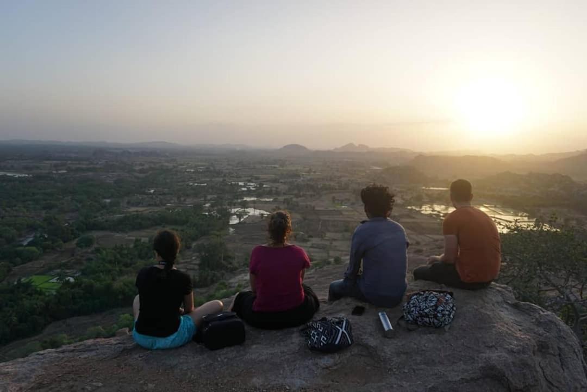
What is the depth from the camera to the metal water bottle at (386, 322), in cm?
459.0
